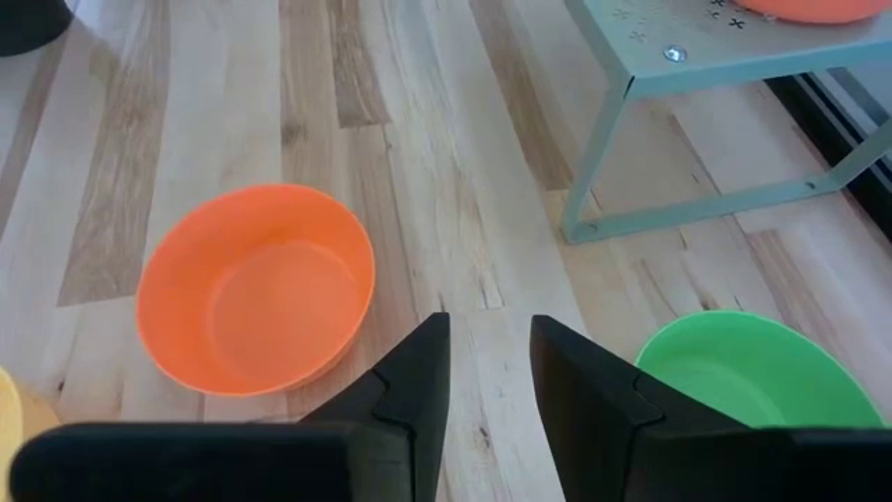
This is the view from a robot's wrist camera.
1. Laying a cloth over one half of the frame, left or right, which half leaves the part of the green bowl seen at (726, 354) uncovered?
Left
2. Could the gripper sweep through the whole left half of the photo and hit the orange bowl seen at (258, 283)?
Yes
